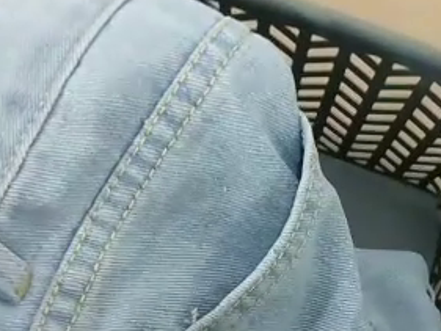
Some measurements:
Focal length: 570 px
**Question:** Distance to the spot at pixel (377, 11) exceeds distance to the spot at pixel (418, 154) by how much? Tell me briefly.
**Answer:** 3.1 inches farther.

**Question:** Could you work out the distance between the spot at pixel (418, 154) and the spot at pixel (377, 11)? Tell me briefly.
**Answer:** The distance is about 5.0 inches.

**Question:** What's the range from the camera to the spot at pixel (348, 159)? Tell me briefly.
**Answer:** It's roughly 13.0 inches from the lens.

